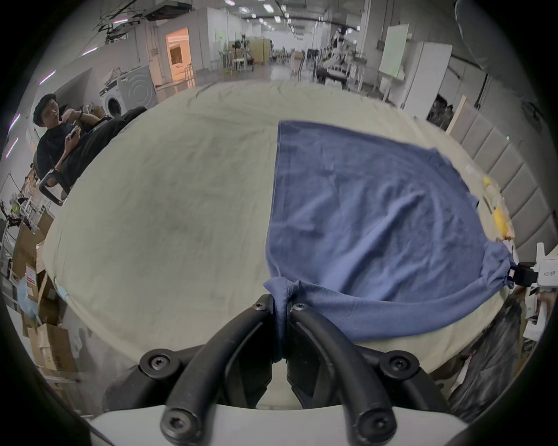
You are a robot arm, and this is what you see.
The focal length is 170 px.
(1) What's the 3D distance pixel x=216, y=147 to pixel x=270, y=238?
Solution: Roughly 9.0in.
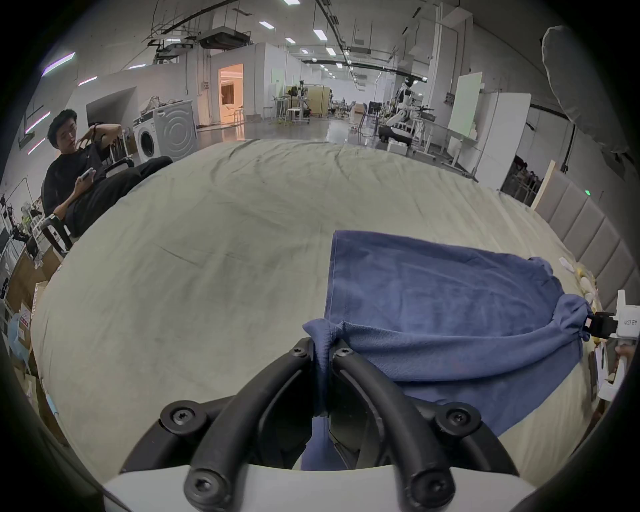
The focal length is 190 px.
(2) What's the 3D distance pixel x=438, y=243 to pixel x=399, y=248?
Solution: Roughly 3.1in.
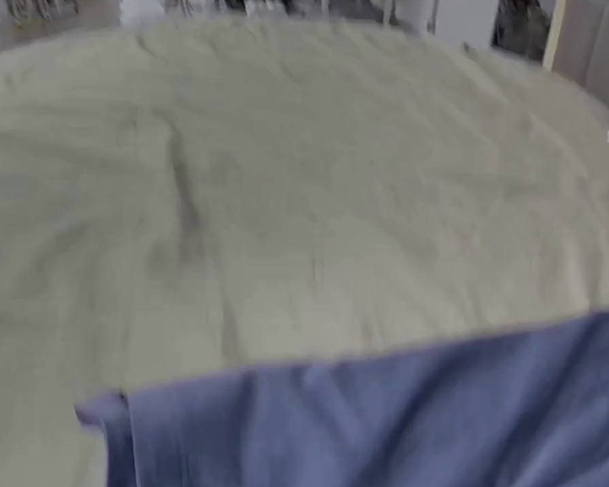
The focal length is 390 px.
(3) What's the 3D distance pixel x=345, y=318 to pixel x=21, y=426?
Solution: Roughly 7.0in.
